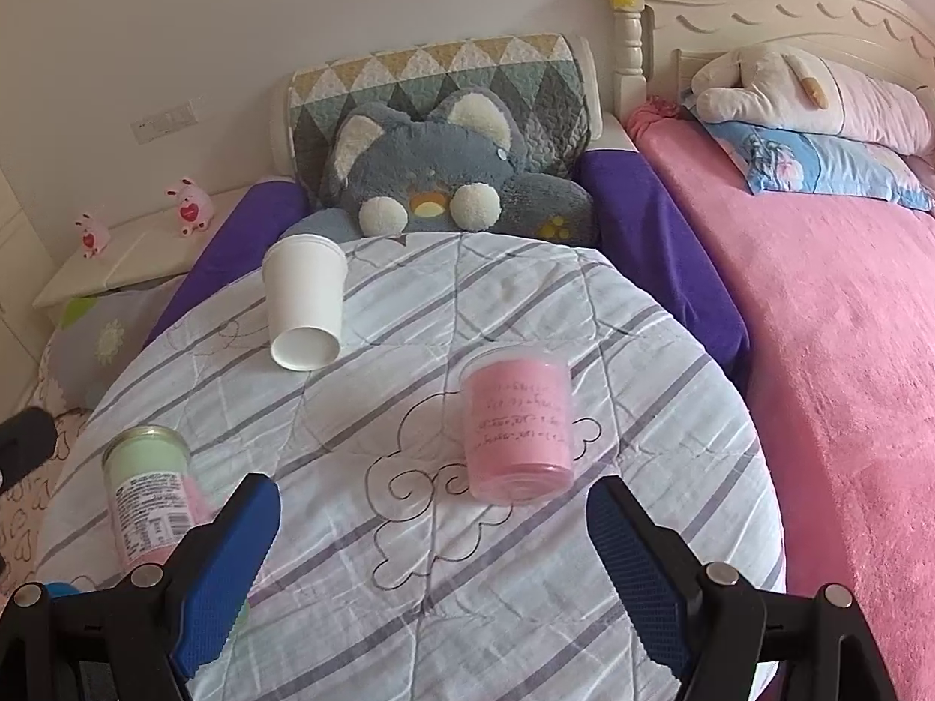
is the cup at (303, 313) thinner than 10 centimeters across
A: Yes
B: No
A
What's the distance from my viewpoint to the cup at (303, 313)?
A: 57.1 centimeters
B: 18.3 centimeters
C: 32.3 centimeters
C
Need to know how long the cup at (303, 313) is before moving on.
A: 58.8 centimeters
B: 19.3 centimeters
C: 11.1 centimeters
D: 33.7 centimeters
C
